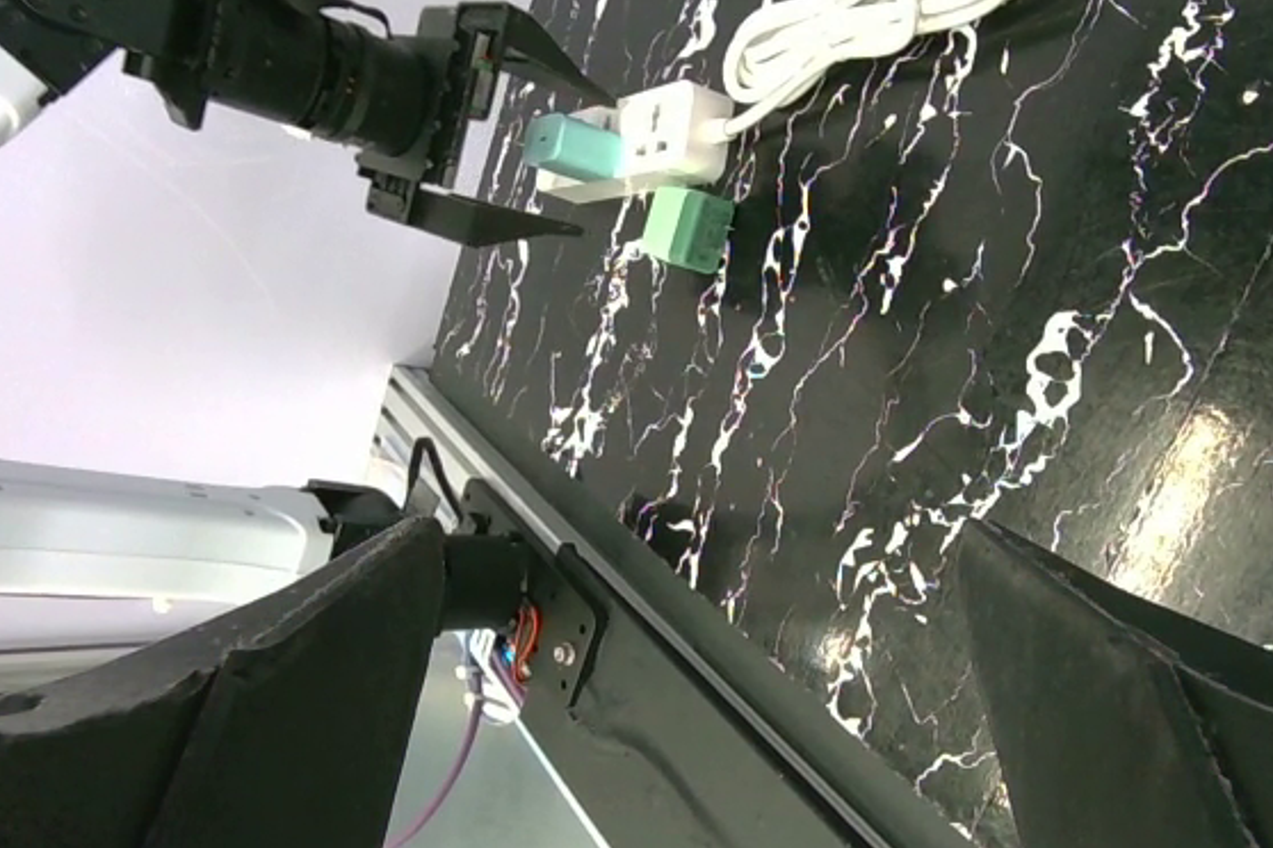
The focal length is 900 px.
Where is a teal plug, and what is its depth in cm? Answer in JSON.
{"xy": [569, 147], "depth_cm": 50.7}
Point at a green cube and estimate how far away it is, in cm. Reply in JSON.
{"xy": [685, 233], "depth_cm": 48.2}
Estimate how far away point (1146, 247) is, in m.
0.320
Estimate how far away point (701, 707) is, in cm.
46.8
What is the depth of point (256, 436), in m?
0.787
